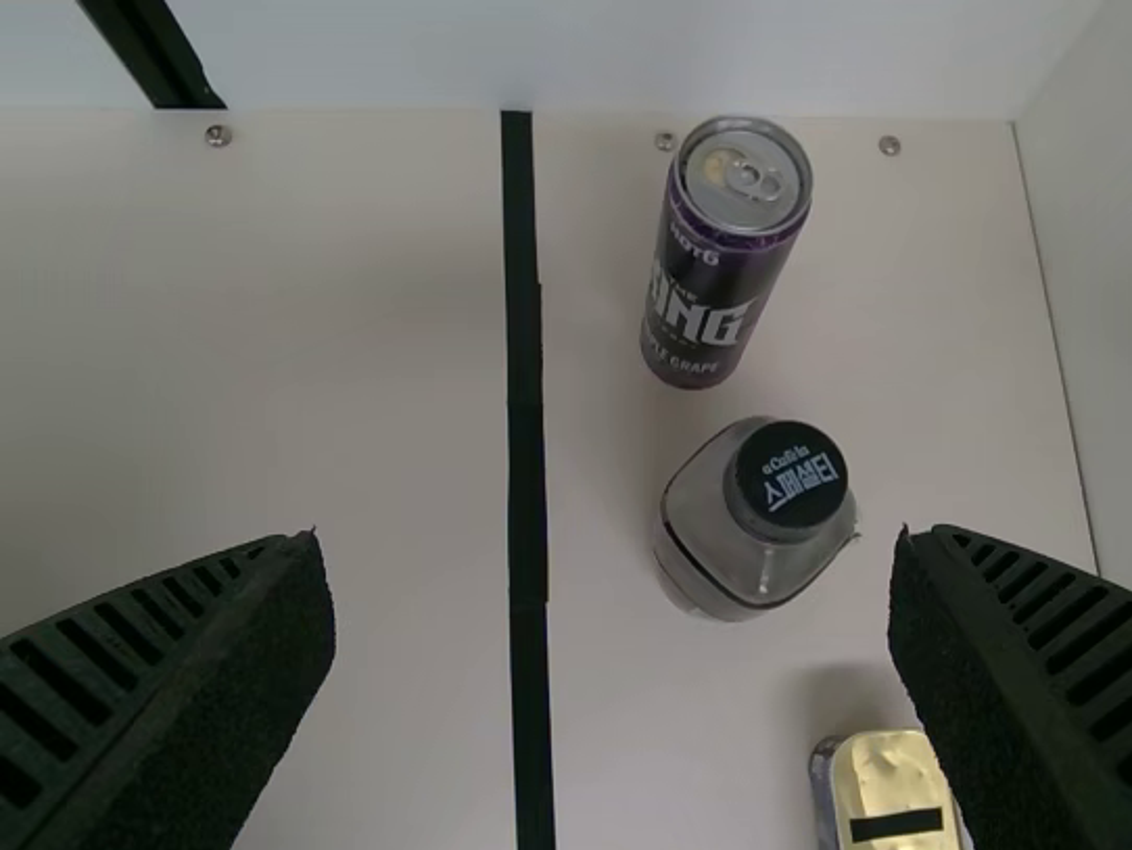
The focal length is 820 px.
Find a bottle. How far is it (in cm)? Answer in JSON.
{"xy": [759, 512], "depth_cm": 26.8}
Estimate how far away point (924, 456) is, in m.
0.458
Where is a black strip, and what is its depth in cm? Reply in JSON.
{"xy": [136, 46], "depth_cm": 42.3}
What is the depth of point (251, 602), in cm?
8.8
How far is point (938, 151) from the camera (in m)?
0.512
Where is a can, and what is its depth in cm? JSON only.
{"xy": [740, 176], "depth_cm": 31.5}
